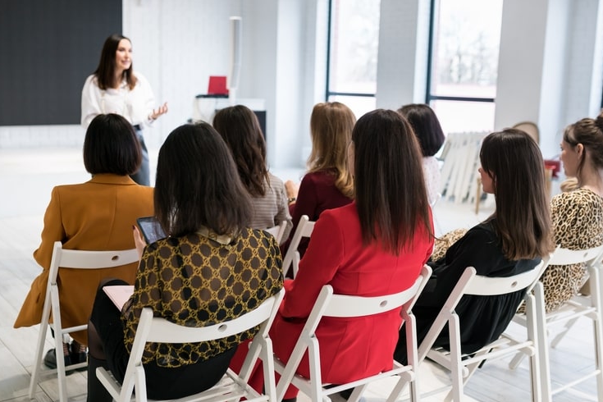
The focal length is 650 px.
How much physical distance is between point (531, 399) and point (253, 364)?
1.34 m

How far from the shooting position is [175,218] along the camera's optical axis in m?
1.70

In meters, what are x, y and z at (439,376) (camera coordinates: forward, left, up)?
(2.96, -0.63, -0.80)

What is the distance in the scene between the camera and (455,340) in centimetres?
212

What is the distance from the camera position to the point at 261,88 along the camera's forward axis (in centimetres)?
993

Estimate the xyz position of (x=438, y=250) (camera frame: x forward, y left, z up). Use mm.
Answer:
(2595, -547, -198)

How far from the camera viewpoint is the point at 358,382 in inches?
78.0

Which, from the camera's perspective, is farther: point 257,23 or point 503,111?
point 257,23

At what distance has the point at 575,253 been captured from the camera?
242 cm

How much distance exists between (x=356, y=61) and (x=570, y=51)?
3461 millimetres

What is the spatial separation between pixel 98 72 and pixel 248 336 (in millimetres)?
2870

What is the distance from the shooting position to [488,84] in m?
7.70

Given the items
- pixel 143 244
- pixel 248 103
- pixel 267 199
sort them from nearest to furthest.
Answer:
pixel 143 244
pixel 267 199
pixel 248 103

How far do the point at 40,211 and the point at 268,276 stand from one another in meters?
5.30

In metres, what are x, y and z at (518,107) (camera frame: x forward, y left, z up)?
(6.71, -2.24, 0.97)

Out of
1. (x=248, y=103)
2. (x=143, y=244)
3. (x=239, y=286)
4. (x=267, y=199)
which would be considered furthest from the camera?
(x=248, y=103)

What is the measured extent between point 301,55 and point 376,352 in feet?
27.1

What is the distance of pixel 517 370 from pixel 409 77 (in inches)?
223

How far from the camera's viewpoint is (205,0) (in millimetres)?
9592

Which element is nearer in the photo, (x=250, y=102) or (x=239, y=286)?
(x=239, y=286)

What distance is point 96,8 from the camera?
27.5ft

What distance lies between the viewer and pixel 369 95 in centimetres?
920

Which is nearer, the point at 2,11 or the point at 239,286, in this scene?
the point at 239,286
